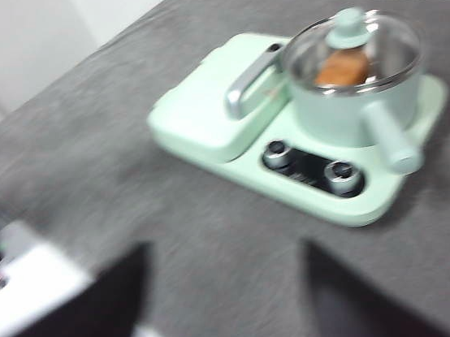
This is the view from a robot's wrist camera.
Compared with the fingertips, the lid at (388, 39) sits off to the side by 19.8cm to the right.
The estimated depth of the lid at (388, 39) from the camera is 44.4cm.
For the jaws to point directly at the lid at (388, 39), the camera frame direction is up.
